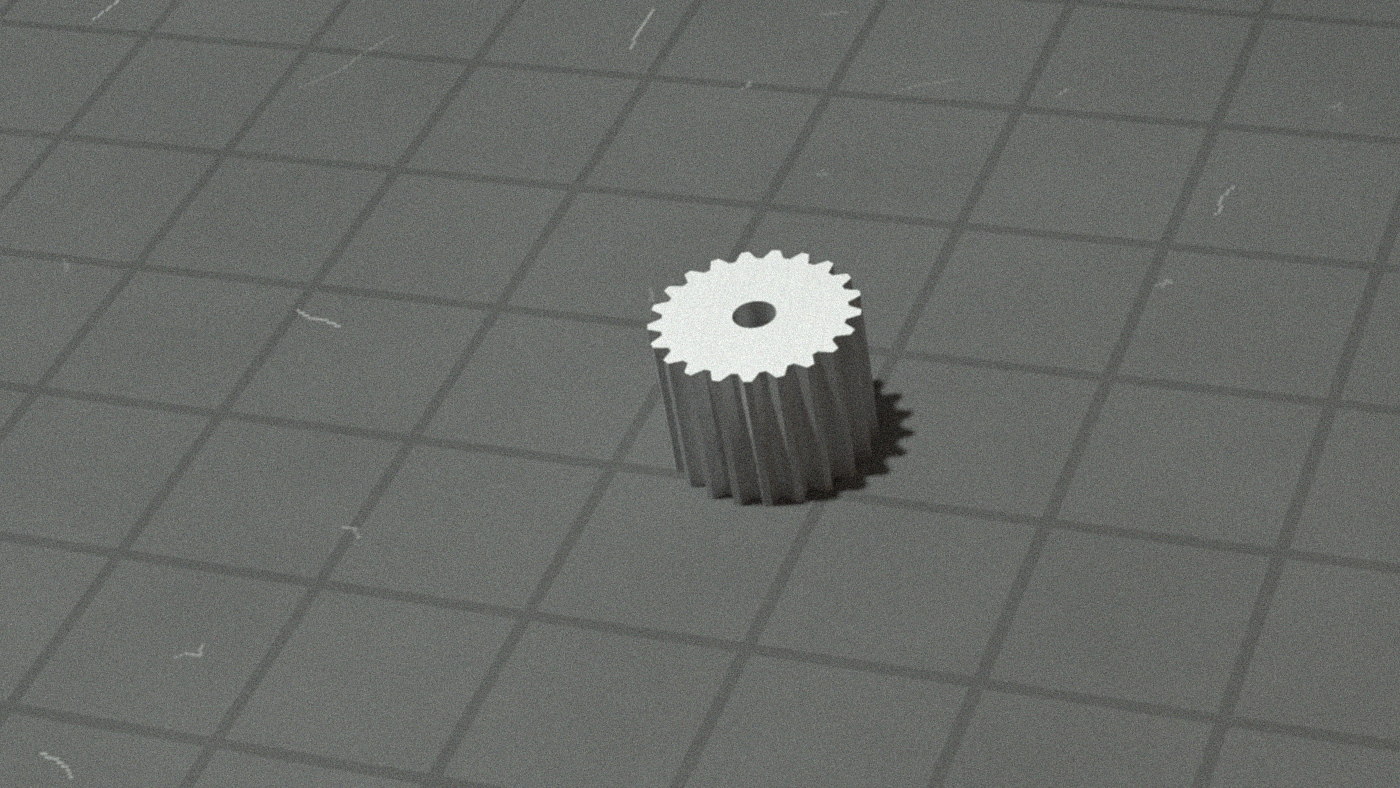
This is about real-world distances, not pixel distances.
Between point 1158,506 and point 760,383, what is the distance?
0.054 meters

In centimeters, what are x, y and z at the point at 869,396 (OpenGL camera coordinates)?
(2.3, 0.0, -44.5)

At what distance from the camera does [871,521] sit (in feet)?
1.434

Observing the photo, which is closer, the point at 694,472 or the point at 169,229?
the point at 694,472

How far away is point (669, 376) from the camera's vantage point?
436 mm

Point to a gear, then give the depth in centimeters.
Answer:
(764, 377), 43.1 centimeters

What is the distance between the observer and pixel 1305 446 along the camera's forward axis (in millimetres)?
436

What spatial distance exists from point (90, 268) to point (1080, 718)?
0.186 m

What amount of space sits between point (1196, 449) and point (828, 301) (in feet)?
0.173

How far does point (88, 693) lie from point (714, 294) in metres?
0.098

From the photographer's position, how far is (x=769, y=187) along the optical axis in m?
0.501

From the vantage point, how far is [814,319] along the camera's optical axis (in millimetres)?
438

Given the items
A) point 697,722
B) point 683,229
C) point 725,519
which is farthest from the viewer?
point 683,229

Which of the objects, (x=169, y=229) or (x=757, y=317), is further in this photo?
(x=169, y=229)

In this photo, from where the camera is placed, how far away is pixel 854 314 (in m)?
0.437

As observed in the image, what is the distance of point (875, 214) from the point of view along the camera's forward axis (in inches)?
19.35

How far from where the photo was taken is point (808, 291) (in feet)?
1.452

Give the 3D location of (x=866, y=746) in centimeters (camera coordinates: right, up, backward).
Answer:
(2.0, -4.3, -40.4)
